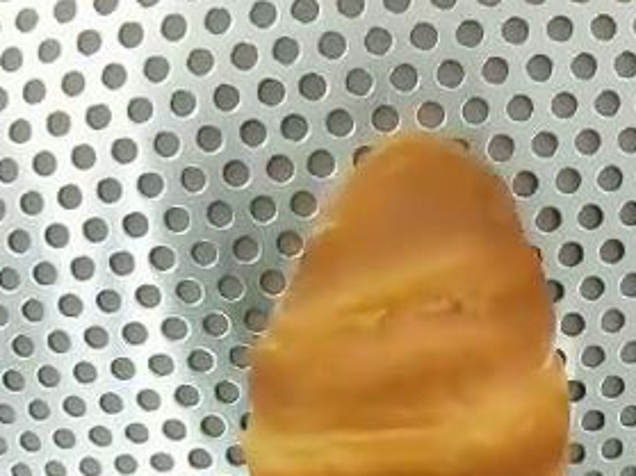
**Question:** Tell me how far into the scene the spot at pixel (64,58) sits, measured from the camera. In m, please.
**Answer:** 0.15 metres

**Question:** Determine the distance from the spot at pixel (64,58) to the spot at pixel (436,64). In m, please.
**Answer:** 0.07 metres

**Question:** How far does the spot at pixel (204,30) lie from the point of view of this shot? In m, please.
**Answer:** 0.15 metres

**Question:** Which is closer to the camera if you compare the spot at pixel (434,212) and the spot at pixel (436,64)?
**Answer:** the spot at pixel (434,212)

